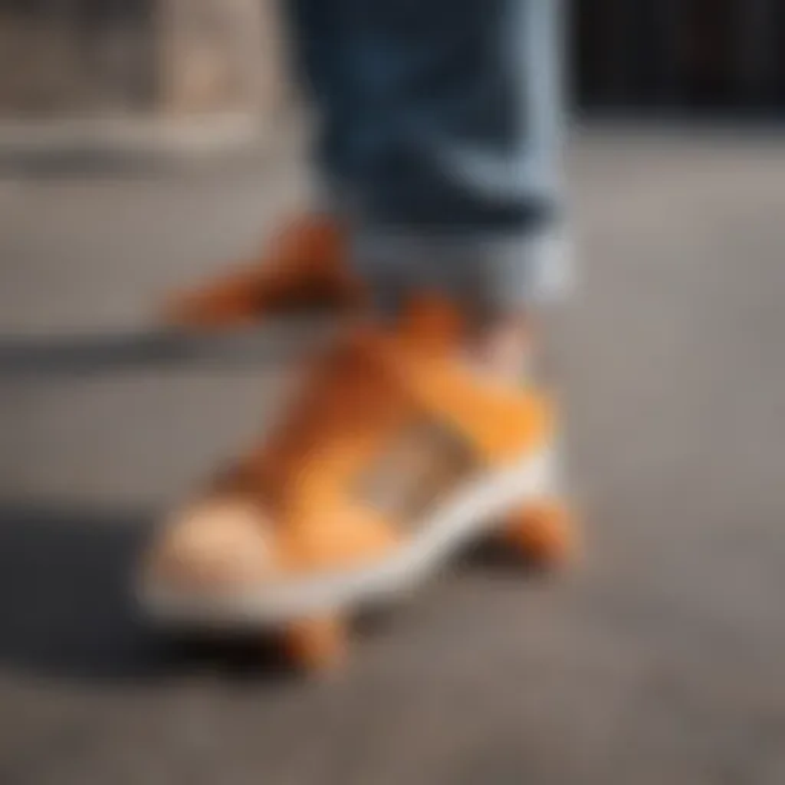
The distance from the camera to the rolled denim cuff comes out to 170 cm.
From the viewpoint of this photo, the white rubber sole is 162 cm away.
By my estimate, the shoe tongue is 171 cm from the camera.
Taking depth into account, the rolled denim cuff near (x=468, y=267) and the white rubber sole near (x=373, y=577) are 21 cm apart.
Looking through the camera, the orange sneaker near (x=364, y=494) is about 166 cm away.
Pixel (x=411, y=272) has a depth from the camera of 171 cm.
